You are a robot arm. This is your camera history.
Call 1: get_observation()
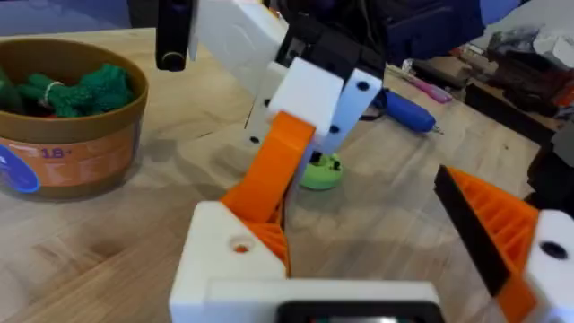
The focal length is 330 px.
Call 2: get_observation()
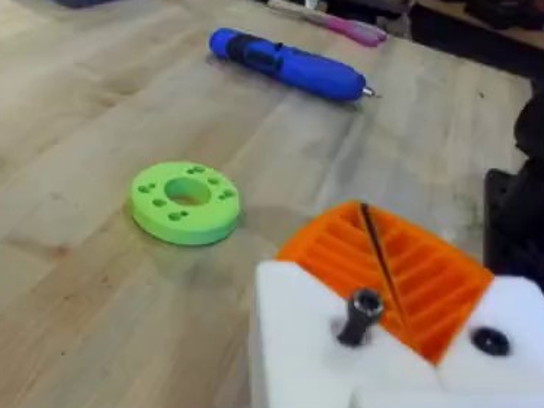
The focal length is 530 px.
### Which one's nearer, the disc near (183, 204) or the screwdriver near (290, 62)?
the disc

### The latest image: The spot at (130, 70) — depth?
24 inches

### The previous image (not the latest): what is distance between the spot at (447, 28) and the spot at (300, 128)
8 inches

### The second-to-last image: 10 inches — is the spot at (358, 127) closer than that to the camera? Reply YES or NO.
NO

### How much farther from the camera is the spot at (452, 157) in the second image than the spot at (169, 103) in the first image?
6 inches

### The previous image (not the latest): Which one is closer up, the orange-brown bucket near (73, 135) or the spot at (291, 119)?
the spot at (291, 119)

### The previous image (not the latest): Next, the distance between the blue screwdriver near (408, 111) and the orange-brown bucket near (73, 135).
22 inches

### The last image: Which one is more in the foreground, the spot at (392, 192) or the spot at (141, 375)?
the spot at (141, 375)

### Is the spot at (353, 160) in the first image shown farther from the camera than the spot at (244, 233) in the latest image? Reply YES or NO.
YES

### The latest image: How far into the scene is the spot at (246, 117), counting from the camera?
23 inches

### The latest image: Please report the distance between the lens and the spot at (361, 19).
55 inches

